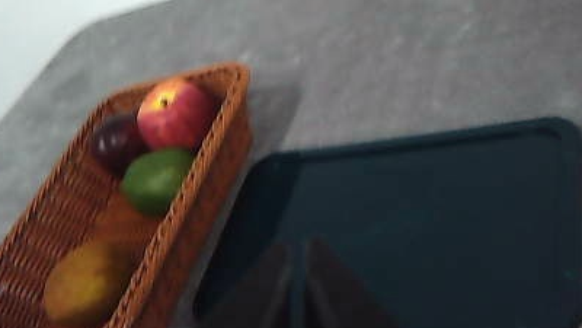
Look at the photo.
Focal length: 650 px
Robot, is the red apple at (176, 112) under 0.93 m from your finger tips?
Yes.

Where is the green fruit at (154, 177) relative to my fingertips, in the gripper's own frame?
Move 0.113 m to the left, 0.175 m down and 0.369 m forward.

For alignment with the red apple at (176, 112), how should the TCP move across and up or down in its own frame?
In the gripper frame, pointing the fingers straight at the red apple at (176, 112) calls for a shift of 0.100 m to the left and 0.139 m down.

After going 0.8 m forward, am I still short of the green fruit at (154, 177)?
No.

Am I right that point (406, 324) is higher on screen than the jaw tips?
No.

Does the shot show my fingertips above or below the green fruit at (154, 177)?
In the shot, the fingertips are below the green fruit at (154, 177).

